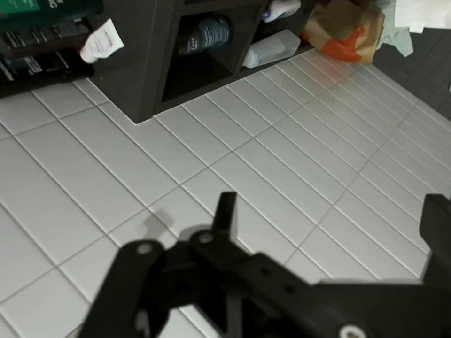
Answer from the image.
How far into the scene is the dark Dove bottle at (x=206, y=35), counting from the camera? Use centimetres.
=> approx. 73.0 cm
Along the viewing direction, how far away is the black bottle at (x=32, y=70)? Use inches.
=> approx. 23.1 in
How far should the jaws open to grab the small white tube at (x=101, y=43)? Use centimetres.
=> approx. 4.7 cm
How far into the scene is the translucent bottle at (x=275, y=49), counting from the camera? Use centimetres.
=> approx. 92.8 cm
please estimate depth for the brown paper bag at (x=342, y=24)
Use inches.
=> approx. 40.3 in
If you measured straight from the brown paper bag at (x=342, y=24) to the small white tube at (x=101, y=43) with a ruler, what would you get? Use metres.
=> approx. 0.701 m
